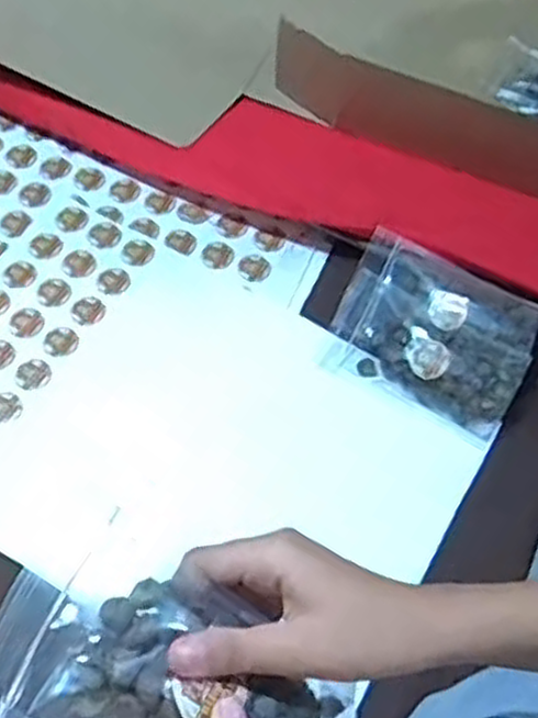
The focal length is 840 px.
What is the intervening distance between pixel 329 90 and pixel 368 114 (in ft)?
0.146

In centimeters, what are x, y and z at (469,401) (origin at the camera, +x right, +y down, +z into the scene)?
(17.1, 3.6, 71.1)

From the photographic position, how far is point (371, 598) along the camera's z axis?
36.7 centimetres

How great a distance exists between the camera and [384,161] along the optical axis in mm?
844

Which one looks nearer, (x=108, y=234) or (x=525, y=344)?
(x=525, y=344)

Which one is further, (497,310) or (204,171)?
(204,171)

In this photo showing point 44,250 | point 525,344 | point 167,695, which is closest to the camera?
point 167,695

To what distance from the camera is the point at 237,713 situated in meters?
0.347

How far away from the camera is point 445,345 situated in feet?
2.366

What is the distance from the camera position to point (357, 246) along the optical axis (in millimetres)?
799

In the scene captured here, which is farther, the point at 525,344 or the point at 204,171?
the point at 204,171

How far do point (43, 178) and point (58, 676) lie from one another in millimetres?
607

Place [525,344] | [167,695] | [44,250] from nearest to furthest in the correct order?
1. [167,695]
2. [525,344]
3. [44,250]

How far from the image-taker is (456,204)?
2.742 ft

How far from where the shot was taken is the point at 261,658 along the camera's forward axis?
1.148 feet

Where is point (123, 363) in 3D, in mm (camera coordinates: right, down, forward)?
(-132, 4, 763)

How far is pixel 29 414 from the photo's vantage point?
2.363ft

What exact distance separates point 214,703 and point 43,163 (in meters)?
0.636

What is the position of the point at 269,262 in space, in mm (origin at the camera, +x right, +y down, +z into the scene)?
(1, -92, 799)

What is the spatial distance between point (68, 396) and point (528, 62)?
1.910ft

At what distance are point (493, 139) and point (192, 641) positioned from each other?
59.6 cm

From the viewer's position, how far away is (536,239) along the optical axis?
2.677ft

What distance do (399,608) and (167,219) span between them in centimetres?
53.3
